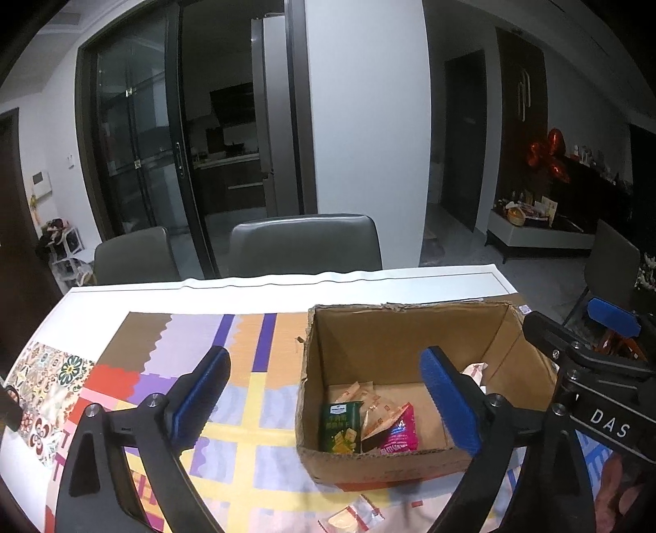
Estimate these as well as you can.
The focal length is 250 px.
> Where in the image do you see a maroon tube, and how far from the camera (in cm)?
not in frame
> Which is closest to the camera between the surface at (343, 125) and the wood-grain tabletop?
no wood-grain tabletop in this image
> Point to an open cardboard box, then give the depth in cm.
(410, 324), 25 centimeters
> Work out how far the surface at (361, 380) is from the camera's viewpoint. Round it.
about 32 centimeters
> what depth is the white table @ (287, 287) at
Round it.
about 55 centimeters
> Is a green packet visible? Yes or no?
yes
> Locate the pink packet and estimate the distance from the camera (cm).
(400, 435), 23 centimeters
